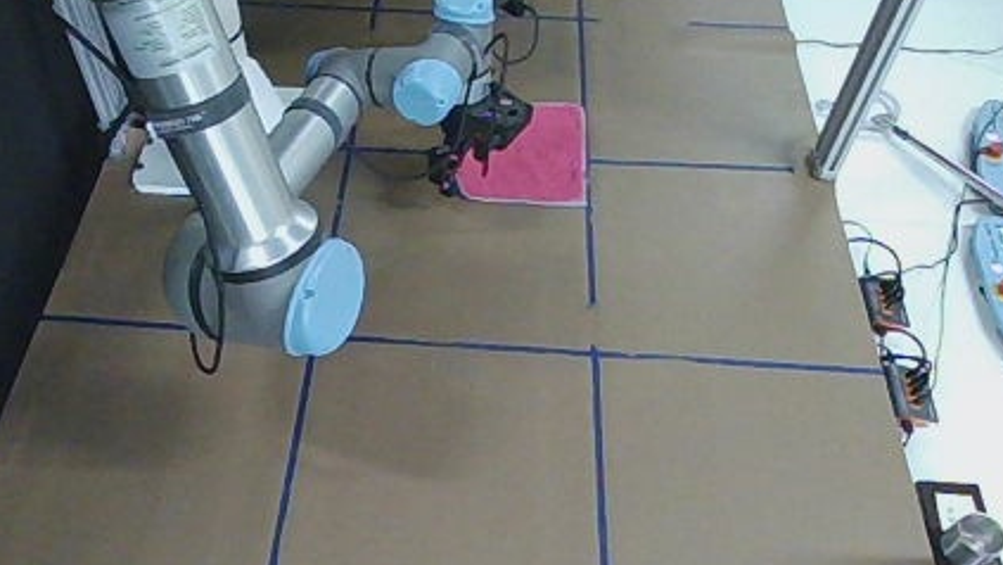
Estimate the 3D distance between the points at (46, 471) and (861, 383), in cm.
110.4
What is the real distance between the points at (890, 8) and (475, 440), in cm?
82.2
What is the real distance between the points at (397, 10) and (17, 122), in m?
0.748
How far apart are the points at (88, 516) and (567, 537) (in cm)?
59.8
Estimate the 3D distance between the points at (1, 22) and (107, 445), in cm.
63.4
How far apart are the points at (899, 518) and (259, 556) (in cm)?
79.7
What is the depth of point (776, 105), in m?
1.550
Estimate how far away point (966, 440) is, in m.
1.272
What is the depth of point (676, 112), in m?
1.538
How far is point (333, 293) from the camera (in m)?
0.854
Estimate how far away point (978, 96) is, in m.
1.720
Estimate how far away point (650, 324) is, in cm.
126.5
